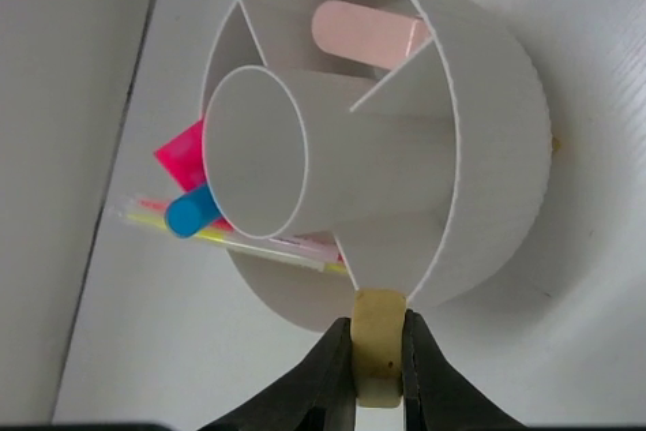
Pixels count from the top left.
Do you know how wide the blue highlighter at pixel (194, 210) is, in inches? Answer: about 0.6 in
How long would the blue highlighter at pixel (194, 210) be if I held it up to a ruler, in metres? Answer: about 0.022 m
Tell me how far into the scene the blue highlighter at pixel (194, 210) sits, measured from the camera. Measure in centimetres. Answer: about 21.4 cm
